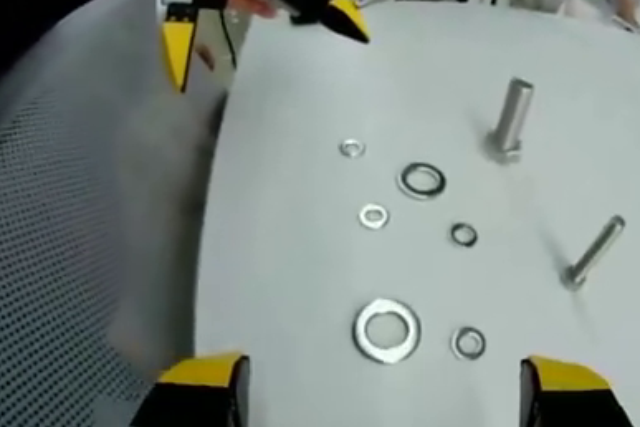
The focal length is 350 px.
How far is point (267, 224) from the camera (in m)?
0.220
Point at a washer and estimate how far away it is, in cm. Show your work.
Pixel: (387, 356)
Endpoints: (354, 331), (419, 331)
Size in pixels = 419 - 354 = 65 px
True size ~ 3.3 cm
Depth = focal length * true size / size in pixels = 350 * 3.3 / 65 = 17.8 cm
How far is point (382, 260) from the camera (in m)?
0.203
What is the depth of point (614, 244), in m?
0.210
